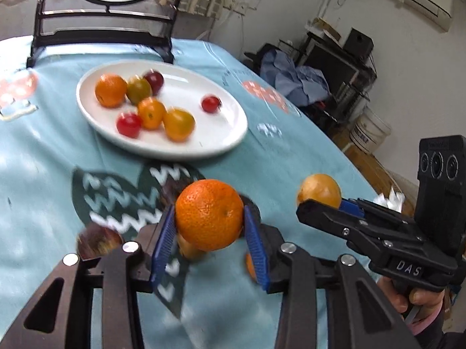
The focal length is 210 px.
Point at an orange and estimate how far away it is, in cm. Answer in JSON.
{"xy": [209, 208], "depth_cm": 10.8}
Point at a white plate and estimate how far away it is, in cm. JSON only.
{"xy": [218, 131], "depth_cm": 30.6}
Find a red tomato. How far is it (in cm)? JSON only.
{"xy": [129, 122], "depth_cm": 21.5}
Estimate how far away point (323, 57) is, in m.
1.244
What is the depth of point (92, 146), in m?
0.208
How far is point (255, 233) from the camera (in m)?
0.092
